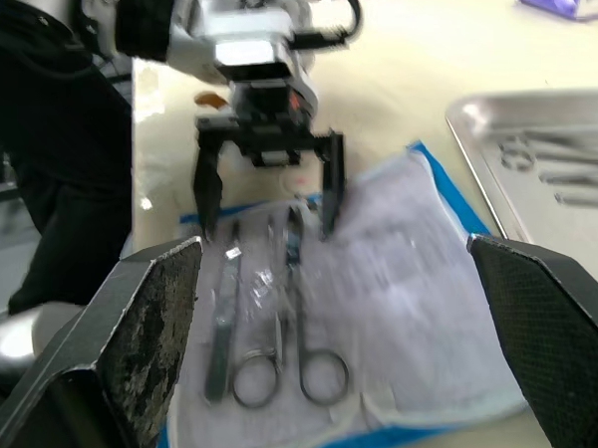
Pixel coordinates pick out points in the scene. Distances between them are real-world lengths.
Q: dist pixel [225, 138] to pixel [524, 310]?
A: Around 22 cm, point to point.
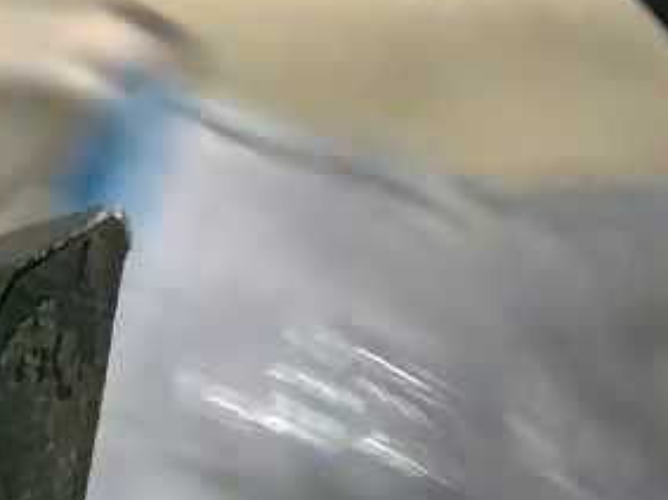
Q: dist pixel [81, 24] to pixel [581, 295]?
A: Around 21 cm, point to point.
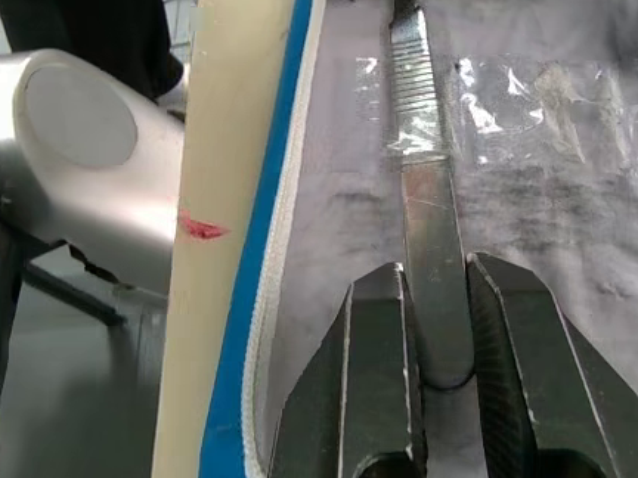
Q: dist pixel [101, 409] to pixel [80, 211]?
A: Around 66 cm, point to point.
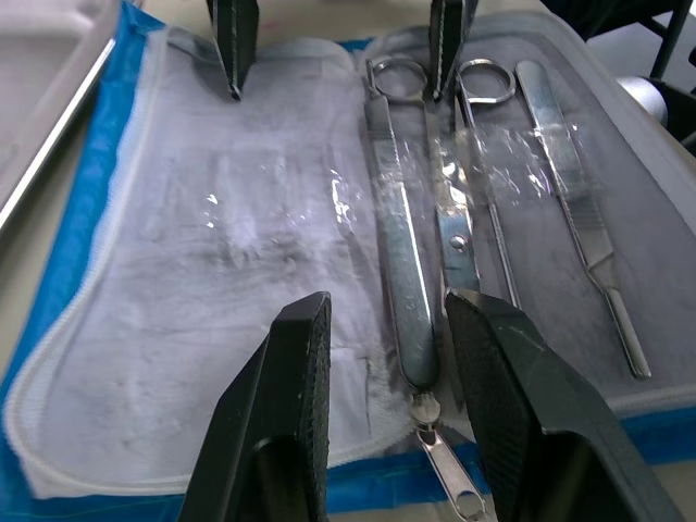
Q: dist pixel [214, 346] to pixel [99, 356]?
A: Around 3 cm, point to point.
